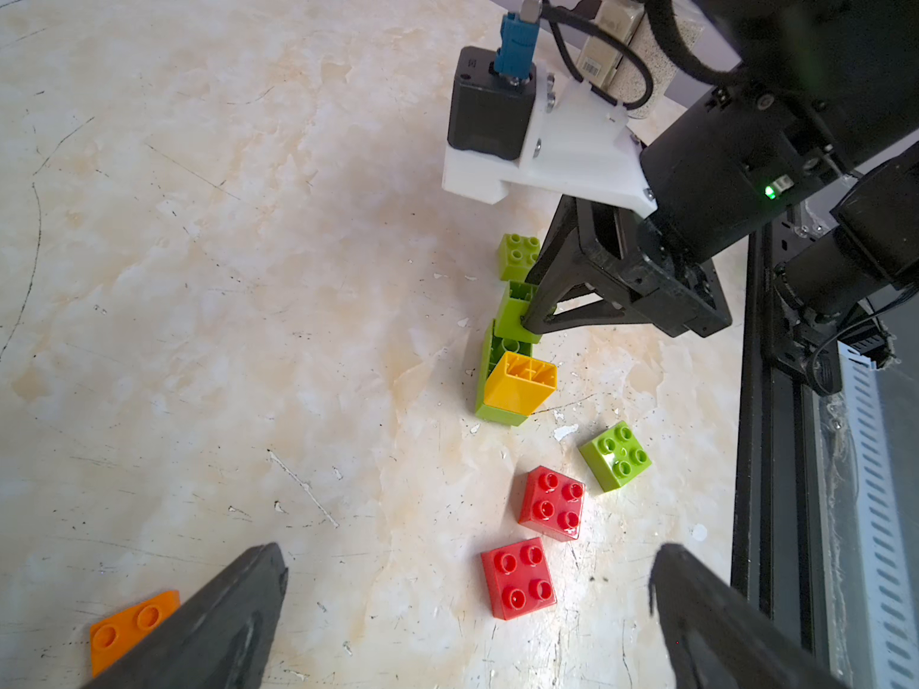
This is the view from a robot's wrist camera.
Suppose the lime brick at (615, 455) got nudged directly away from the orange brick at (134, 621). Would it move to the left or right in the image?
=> right
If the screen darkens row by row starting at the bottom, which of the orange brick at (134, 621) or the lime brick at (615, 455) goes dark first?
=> the orange brick
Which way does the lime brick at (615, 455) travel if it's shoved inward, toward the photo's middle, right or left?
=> left
